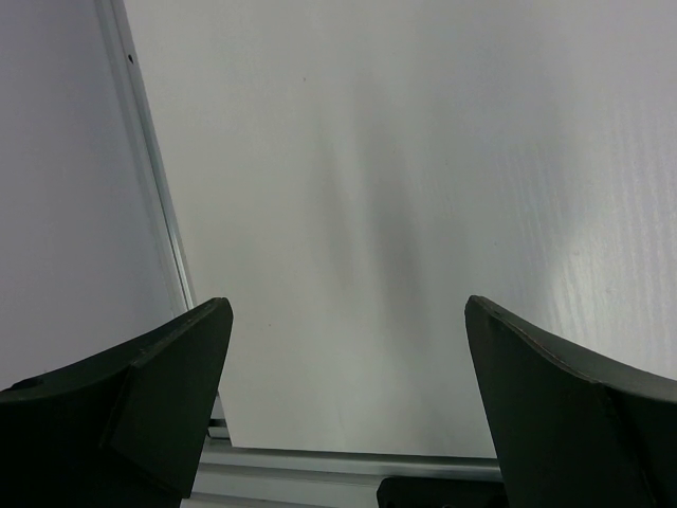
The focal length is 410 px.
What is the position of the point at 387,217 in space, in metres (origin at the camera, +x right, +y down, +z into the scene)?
(0.028, -0.023, 0.261)

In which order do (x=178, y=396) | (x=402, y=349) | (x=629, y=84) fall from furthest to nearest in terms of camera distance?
(x=402, y=349), (x=629, y=84), (x=178, y=396)

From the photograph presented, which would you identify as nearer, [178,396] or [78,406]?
[78,406]

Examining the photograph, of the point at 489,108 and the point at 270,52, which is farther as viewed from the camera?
the point at 270,52

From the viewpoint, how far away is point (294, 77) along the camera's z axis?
0.269 m

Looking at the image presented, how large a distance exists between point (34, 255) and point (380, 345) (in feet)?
0.859

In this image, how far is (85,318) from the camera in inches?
12.96

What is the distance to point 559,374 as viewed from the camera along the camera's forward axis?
0.082 meters

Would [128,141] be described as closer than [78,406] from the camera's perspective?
No

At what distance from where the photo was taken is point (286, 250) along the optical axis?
294 millimetres

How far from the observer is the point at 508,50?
0.219 m

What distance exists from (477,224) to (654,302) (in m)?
0.098

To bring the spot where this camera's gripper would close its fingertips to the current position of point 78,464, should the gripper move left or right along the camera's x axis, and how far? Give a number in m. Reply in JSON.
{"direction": "left", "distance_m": 0.045}

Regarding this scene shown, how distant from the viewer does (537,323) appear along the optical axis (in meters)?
0.237

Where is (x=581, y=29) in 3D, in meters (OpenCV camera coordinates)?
(0.119, -0.113, 0.205)

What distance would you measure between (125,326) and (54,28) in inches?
10.02

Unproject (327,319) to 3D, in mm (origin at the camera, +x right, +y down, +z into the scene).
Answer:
(-12, 45, 290)

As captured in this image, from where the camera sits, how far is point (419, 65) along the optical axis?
0.237m

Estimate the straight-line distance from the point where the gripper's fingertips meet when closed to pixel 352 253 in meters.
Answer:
0.126

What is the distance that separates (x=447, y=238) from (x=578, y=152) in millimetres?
82

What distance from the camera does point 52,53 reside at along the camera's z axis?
1.089ft

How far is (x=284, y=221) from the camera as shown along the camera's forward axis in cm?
29.1

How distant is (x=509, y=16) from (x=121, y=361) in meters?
0.238

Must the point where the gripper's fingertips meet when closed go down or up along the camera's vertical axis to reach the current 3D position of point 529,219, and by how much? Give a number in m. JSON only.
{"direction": "up", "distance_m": 0.039}

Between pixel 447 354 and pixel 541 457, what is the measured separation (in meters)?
0.173

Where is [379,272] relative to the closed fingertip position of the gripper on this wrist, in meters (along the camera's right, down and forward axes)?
(0.022, -0.008, 0.120)

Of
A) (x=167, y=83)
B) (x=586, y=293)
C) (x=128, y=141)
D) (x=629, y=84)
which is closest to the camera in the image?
(x=629, y=84)
